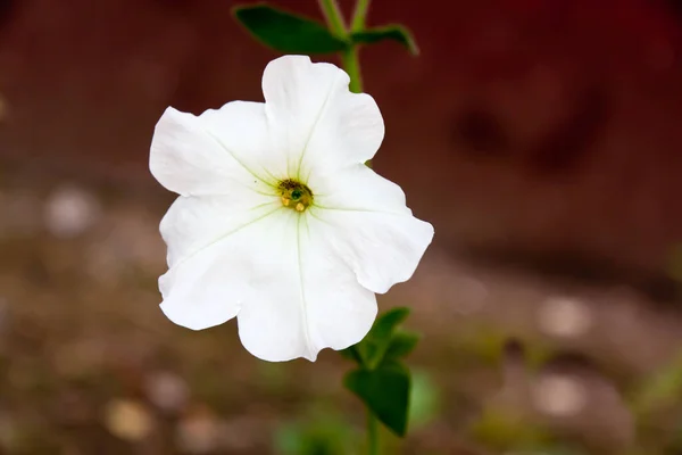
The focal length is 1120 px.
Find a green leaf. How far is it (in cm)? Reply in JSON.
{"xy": [383, 393], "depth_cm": 25.2}
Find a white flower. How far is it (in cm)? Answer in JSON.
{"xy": [283, 215], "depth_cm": 24.8}
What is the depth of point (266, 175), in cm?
24.8
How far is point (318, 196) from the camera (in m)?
0.244
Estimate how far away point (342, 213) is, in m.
0.239
